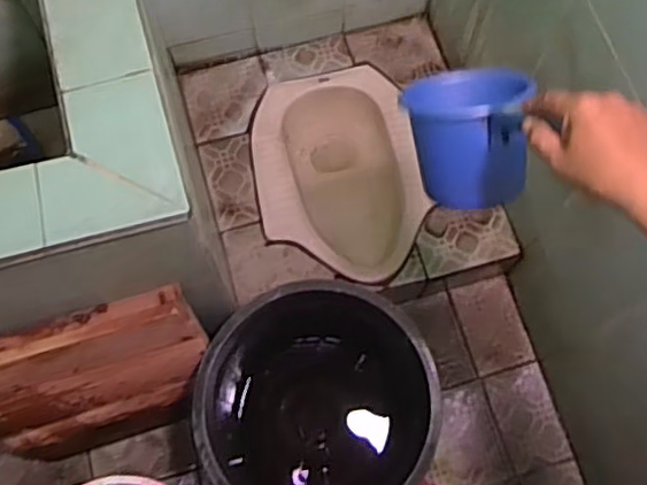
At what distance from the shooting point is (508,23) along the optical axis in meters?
1.194

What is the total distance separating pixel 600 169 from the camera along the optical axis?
0.538m

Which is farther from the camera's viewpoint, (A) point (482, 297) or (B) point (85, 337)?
(A) point (482, 297)

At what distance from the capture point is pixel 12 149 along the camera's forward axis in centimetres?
162.6

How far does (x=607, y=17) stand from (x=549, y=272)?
613mm

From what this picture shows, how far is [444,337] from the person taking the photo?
64.72 inches

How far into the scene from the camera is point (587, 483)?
60.95 inches

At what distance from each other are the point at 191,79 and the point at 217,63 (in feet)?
0.238

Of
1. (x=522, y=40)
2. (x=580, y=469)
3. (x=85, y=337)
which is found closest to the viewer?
(x=85, y=337)

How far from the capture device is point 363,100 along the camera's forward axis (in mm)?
1624

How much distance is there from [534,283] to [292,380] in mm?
565

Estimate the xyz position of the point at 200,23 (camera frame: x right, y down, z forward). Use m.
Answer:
(-0.255, -0.459, 1.449)

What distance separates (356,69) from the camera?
5.316 ft

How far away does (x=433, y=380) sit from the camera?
119.9 centimetres

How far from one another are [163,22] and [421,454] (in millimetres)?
945

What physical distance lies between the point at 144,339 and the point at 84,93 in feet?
1.292

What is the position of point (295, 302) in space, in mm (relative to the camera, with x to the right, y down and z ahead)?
(-57, 126, 1565)

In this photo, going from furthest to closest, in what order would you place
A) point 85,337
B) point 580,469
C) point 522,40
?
point 580,469, point 522,40, point 85,337

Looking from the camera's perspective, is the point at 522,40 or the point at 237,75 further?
the point at 237,75

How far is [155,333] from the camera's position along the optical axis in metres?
1.097

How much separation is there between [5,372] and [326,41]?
98.2cm

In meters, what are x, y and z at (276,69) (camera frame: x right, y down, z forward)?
(-0.108, -0.405, 1.621)

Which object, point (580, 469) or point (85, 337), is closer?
point (85, 337)
